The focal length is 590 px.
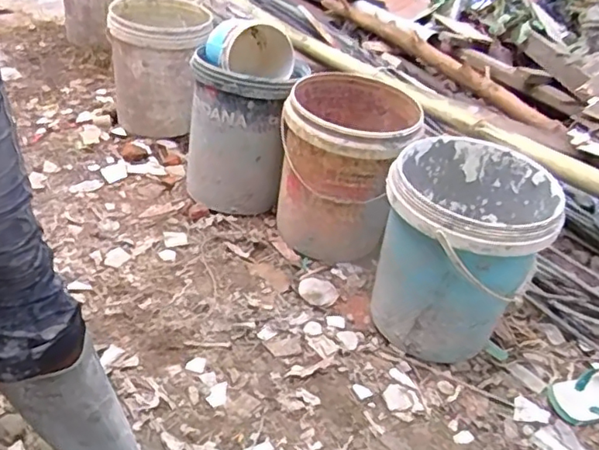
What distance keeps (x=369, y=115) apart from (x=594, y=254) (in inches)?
28.21

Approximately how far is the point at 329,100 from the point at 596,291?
78.1cm

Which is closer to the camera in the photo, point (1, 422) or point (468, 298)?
point (1, 422)

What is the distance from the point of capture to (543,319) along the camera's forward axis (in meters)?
1.382

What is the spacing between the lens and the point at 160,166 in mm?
1727

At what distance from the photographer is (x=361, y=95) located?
152.8 centimetres

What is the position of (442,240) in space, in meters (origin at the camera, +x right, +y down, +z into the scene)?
(0.246, 0.026, 1.047)

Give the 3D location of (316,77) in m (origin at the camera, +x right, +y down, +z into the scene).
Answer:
(0.043, -0.378, 1.522)

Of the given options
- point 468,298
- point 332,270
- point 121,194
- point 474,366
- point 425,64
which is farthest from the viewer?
point 425,64

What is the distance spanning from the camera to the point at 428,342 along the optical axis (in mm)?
1215

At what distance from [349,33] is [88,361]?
7.027ft

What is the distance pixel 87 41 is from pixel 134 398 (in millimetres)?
1592

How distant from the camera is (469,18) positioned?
107.12 inches

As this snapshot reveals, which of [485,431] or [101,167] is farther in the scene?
[101,167]

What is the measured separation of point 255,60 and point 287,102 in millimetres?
296

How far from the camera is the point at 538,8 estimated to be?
2.547 meters

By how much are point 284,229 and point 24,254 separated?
893 millimetres

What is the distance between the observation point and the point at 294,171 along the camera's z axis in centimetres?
136.2

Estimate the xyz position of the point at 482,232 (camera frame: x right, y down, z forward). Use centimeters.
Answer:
(30.7, 1.2, 102.0)

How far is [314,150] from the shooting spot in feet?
4.284

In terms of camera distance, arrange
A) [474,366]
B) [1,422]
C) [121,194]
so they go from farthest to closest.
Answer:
[121,194] → [474,366] → [1,422]

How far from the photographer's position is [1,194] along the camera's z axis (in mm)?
587

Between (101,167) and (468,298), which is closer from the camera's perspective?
(468,298)
